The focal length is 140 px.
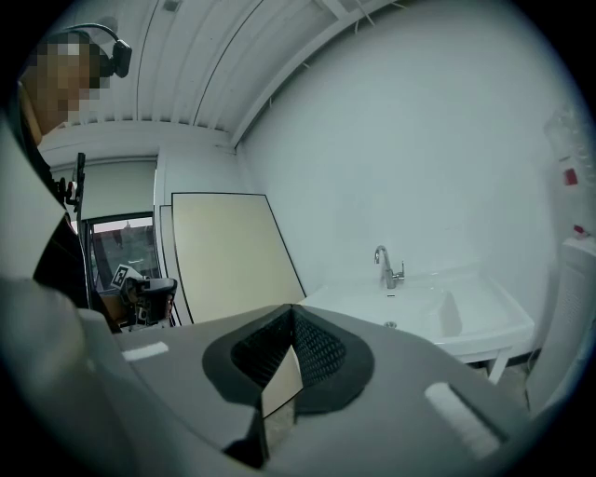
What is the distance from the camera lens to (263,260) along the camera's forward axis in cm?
116.6

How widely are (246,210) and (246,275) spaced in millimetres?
612

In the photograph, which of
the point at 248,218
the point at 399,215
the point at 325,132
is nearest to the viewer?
the point at 399,215

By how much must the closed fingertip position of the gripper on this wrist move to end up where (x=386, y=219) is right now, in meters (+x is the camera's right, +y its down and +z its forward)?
(0.551, -0.158, 0.634)

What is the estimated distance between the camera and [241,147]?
5.807ft

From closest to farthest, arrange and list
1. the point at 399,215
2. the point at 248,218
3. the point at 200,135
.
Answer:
the point at 399,215
the point at 248,218
the point at 200,135

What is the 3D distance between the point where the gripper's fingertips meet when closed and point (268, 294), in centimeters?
105.3

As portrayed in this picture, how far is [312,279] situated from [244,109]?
2144mm

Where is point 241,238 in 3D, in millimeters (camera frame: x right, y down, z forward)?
(-437, 8, 1134)

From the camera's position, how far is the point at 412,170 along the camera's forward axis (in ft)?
1.944

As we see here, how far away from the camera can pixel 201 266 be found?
2.805ft

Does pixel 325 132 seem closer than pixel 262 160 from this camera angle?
Yes

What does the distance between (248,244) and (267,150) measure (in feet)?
3.507

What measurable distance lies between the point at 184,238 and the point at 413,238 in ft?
4.766

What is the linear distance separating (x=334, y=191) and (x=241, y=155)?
1.556 metres

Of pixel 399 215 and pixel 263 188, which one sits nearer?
pixel 399 215

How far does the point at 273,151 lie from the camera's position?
135.1 centimetres

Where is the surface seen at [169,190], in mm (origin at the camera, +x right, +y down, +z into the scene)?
(-1314, -491, 1152)

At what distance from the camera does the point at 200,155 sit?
1.458 metres

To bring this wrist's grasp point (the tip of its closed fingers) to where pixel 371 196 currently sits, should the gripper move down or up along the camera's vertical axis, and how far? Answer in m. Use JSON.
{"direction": "up", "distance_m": 0.306}

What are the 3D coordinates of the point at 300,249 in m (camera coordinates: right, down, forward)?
(0.058, 0.110, 1.259)

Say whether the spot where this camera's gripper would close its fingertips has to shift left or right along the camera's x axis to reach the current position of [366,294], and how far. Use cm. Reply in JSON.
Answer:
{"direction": "right", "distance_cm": 44.8}

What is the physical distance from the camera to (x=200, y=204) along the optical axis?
1026 mm

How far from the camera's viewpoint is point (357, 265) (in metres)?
0.902

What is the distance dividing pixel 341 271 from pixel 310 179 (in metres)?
0.761

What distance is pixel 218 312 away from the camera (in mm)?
795

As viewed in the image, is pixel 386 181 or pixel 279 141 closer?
pixel 386 181
